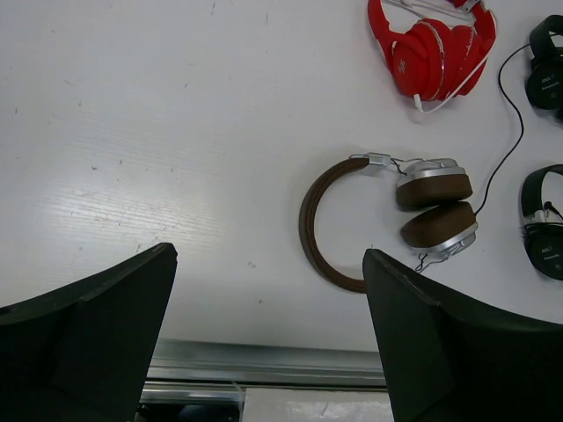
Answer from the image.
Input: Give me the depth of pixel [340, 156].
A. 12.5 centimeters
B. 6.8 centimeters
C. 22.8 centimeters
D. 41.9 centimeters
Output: D.
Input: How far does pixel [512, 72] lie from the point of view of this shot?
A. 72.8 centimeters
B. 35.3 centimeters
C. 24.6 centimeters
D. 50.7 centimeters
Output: D.
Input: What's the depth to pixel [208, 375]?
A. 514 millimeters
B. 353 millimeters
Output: B.
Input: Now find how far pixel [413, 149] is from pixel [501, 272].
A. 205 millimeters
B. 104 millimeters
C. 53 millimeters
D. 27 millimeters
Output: A.
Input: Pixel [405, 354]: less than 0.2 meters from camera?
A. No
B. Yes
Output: B.
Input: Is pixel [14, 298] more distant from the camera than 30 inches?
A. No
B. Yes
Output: A.
